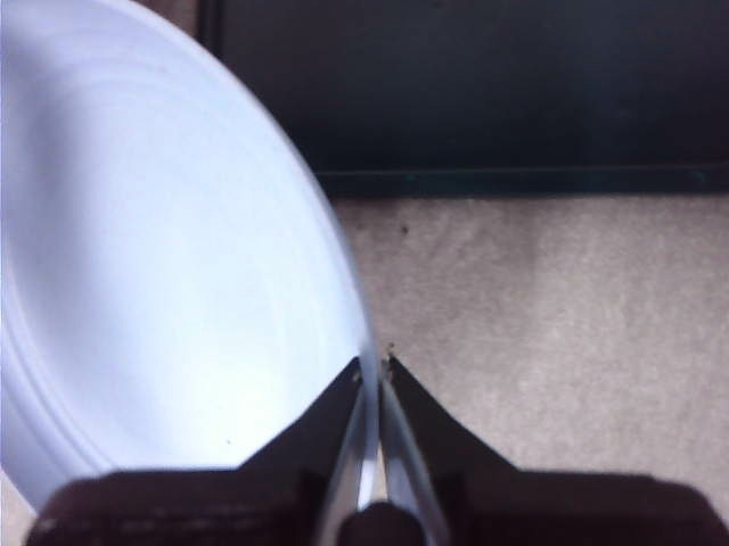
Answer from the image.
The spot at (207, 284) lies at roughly 163 millimetres from the camera.
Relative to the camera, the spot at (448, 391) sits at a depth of 230 millimetres.
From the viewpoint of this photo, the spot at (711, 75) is 182 millimetres away.
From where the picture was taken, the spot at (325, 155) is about 251 millimetres away.
